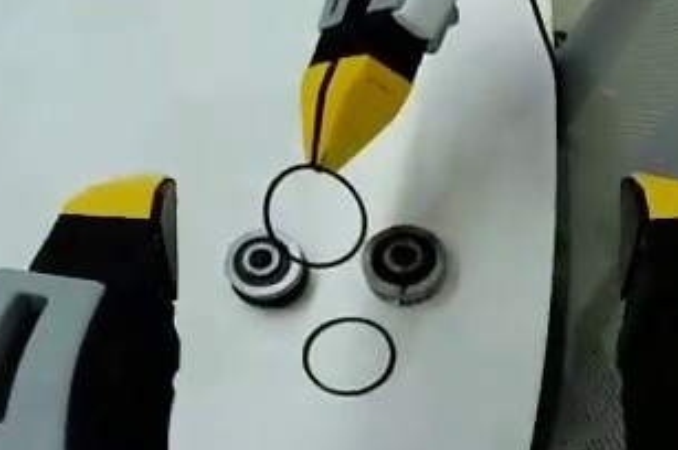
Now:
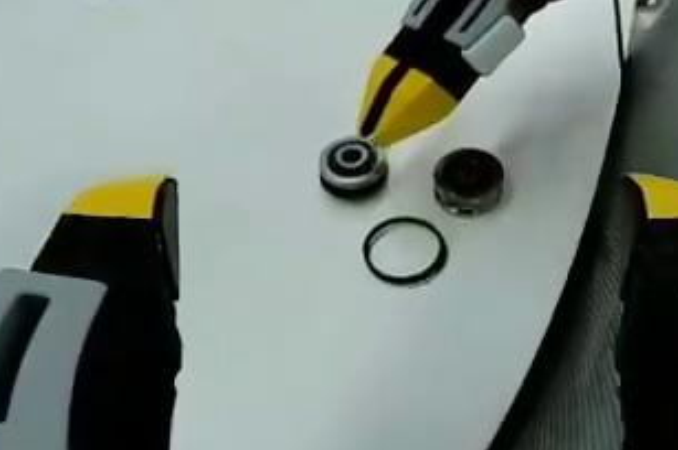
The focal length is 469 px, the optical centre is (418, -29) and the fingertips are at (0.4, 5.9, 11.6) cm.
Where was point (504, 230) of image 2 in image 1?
[460, 312]
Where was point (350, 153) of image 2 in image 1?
[258, 255]
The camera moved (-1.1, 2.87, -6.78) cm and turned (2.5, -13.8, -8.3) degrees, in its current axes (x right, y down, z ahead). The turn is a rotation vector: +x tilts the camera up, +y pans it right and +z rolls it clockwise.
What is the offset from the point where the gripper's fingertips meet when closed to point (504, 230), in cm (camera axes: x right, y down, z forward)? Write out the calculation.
In image 1: (460, 312)
Lens distortion: too large to triangulate
Depth ≈ 23.6 cm
Right of the camera ≈ 5.0 cm
Down from the camera ≈ 14.9 cm
Offset = (right, down, depth) - fingertips = (5.0, 14.9, 23.6) - (0.4, 5.9, 11.6) = (4.6, 9.0, 12.0) cm
Between the fingers? no
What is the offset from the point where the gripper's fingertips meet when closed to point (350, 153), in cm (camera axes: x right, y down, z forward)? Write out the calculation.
In image 1: (258, 255)
Lens distortion: too large to triangulate
Depth ≈ 27.4 cm
Right of the camera ≈ -4.2 cm
Down from the camera ≈ 11.3 cm
Offset = (right, down, depth) - fingertips = (-4.2, 11.3, 27.4) - (0.4, 5.9, 11.6) = (-4.6, 5.4, 15.8) cm
Between the fingers? no
